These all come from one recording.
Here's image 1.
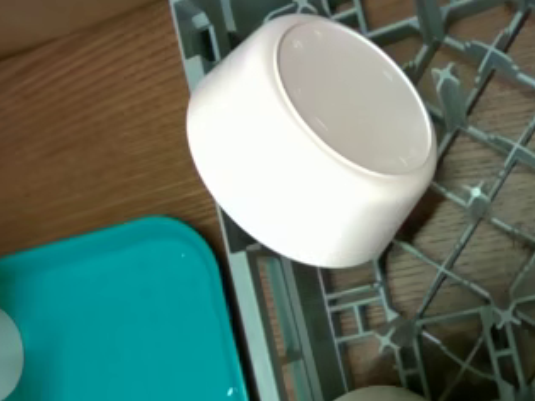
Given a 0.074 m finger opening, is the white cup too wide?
Yep.

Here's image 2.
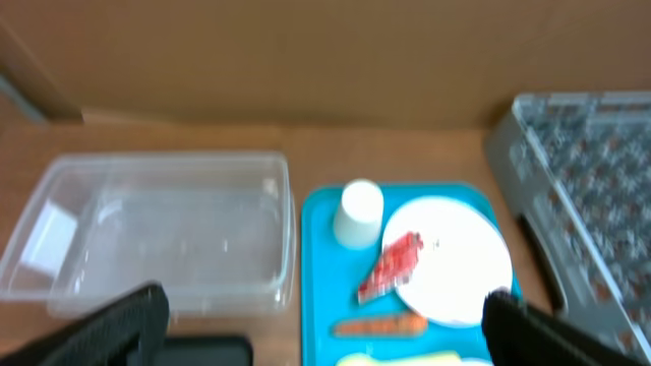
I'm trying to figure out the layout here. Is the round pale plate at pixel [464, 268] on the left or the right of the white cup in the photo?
Right.

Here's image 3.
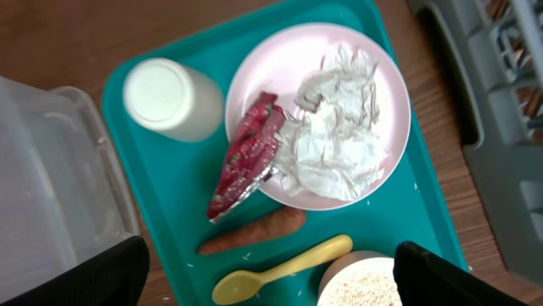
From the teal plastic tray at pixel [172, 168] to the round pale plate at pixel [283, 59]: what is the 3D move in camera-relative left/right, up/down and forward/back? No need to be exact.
Right by 0.12 m, then up by 0.11 m, then back by 0.02 m.

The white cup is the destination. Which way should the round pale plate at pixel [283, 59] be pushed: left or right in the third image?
Left.

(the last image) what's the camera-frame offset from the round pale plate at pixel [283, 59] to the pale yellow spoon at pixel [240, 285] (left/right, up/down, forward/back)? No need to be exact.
Left by 0.05 m, then down by 0.24 m, then forward by 0.01 m.

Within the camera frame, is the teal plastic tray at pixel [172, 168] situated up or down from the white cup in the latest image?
Down.

